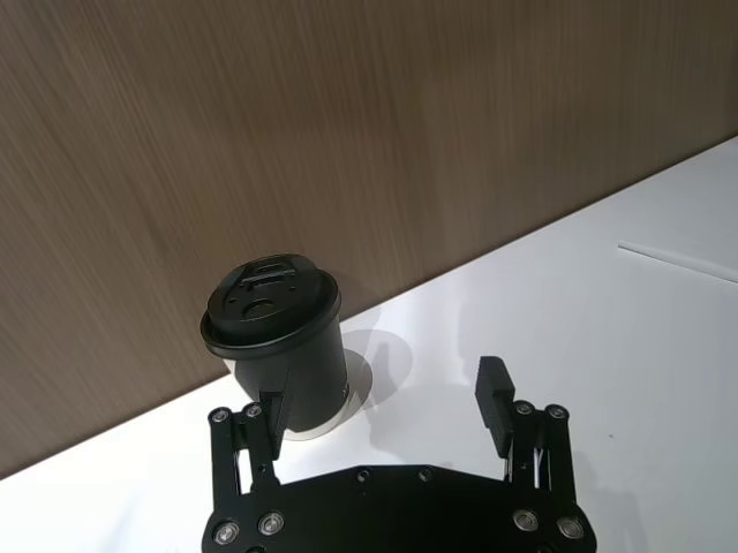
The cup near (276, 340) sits 252mm from the camera.
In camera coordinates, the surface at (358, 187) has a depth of 383mm.
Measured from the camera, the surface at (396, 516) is 111mm away.
